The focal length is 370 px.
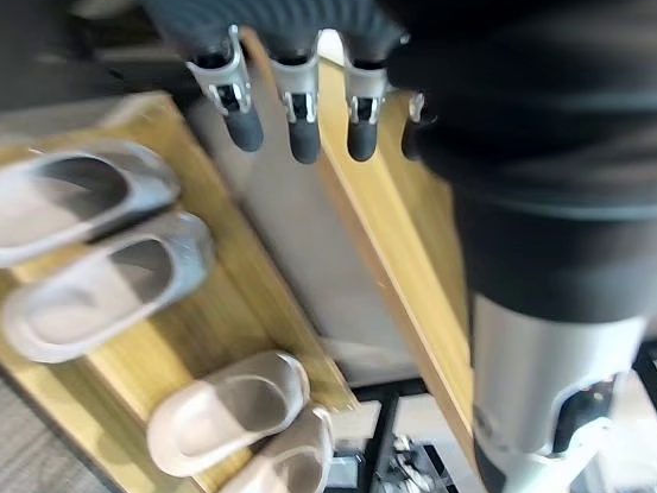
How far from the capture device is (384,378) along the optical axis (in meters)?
0.679

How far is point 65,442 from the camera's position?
614 millimetres

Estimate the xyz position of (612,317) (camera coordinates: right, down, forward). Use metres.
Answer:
(0.054, 0.014, 0.068)

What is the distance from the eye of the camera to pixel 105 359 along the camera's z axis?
418mm

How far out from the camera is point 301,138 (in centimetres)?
18.0

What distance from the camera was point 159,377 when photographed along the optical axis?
0.471 m

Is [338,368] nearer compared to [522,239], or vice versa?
[522,239]

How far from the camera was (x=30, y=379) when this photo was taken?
0.505 metres

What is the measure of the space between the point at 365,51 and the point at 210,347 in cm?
52.5

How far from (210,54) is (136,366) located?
43.5cm

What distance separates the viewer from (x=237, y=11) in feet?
0.268

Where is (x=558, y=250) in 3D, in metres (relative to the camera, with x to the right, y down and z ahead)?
(0.040, 0.001, 0.064)

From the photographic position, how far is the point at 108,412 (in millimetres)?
565

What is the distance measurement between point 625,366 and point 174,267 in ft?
1.644

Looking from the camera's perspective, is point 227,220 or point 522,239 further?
point 227,220

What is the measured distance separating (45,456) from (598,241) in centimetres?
79.5

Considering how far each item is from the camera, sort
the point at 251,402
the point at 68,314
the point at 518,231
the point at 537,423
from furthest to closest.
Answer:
the point at 251,402 > the point at 68,314 > the point at 537,423 > the point at 518,231

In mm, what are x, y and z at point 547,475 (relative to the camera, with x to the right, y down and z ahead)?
(61, 64, 98)

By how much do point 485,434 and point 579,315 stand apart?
0.054 metres

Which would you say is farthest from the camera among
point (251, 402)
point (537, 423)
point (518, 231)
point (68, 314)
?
point (251, 402)

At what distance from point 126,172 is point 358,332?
42.9 cm

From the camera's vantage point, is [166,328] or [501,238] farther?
[166,328]

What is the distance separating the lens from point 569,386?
0.080 metres
